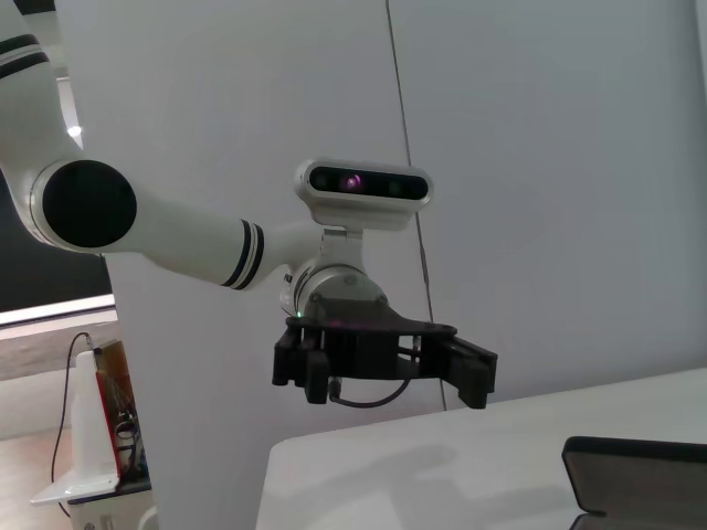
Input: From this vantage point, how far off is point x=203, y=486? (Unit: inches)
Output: 33.2 inches
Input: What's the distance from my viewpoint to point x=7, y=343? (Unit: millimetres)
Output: 2241 millimetres
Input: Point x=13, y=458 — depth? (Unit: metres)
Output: 2.106 metres
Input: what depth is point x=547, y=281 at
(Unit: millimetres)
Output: 846 millimetres
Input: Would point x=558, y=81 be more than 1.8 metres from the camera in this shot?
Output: no
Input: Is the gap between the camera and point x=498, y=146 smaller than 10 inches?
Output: no
